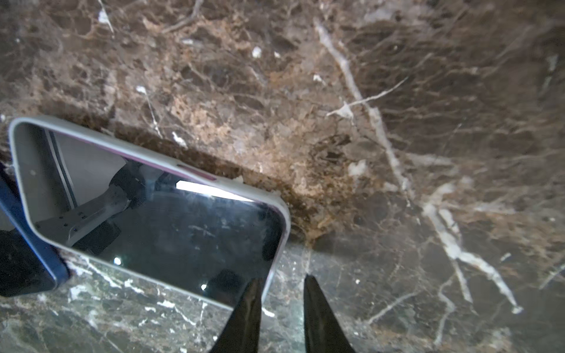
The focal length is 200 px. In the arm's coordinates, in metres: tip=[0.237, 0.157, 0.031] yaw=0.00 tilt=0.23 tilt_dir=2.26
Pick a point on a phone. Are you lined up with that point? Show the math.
Phone: at (193, 231)
Spot straight below the gripper: (285, 256)
Offset right in the image ≈ -0.049 m
Offset up in the image ≈ 0.018 m
Image right, in the arm's axes = (cos(yaw), sin(yaw)) = (cos(0.00), sin(0.00)) = (1.000, 0.000)
Image up, in the arm's axes = (-sin(yaw), cos(yaw)) = (0.000, 1.000)
Move = offset right * image right + offset up * image up = -0.049 * (1.000, 0.000) + 0.018 * (0.000, 1.000) = (-0.049, 0.018) m
Target = tip + move = (0.237, 0.157) + (-0.049, 0.018) = (0.188, 0.175) m
Distance to move = sqrt((-0.049)^2 + 0.018^2) = 0.052 m
Lined up (within 0.02 m)? 0.052 >= 0.02, so no
